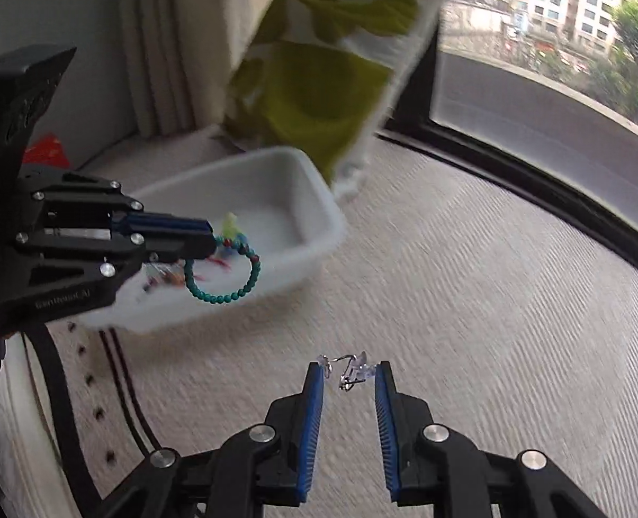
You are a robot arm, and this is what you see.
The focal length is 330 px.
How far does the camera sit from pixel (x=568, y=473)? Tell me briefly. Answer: 17.4 centimeters, roughly.
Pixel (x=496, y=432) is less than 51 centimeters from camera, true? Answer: Yes.
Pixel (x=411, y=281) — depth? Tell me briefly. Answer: Pixel (x=411, y=281) sits about 33.6 centimeters away.
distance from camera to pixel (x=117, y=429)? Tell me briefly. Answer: Around 24.3 centimeters.
